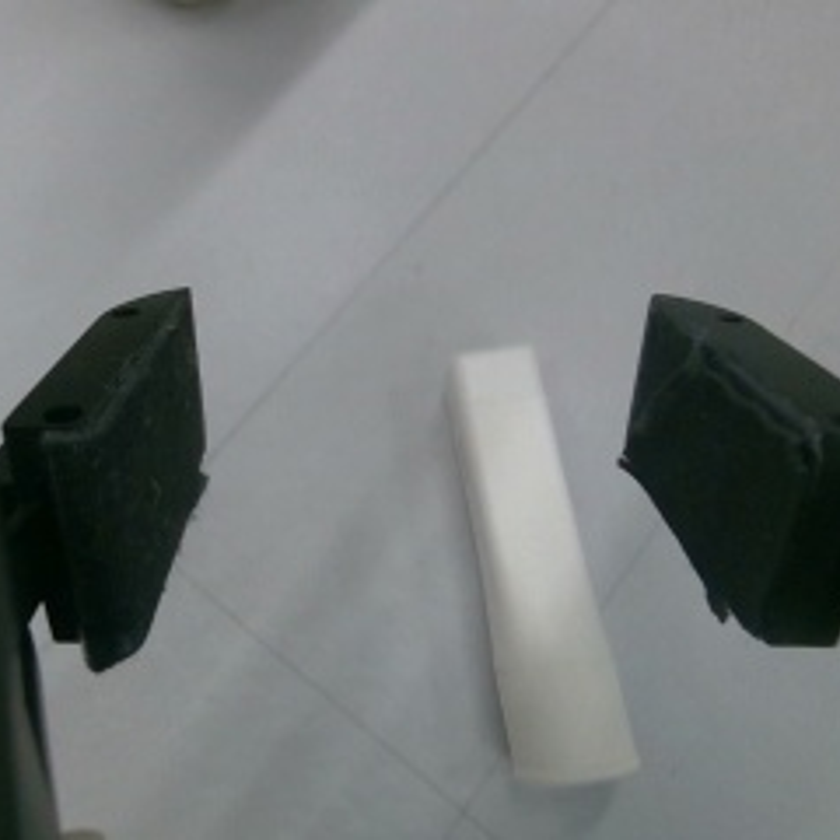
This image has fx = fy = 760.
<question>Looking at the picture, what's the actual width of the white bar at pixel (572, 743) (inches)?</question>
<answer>0.8 inches</answer>
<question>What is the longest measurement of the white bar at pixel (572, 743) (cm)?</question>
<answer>8.8 centimeters</answer>
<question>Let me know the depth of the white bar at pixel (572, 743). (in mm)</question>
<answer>145 millimeters</answer>
